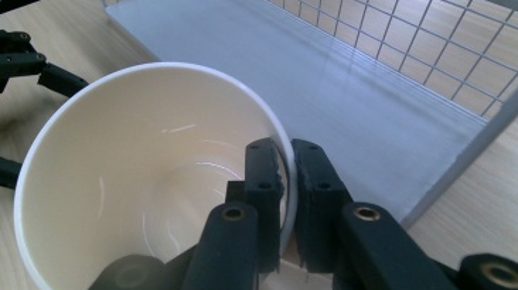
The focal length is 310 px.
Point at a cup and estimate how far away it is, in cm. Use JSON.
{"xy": [135, 157], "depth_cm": 17.2}
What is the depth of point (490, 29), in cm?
34.2
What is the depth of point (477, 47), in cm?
32.2
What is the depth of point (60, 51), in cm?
34.7
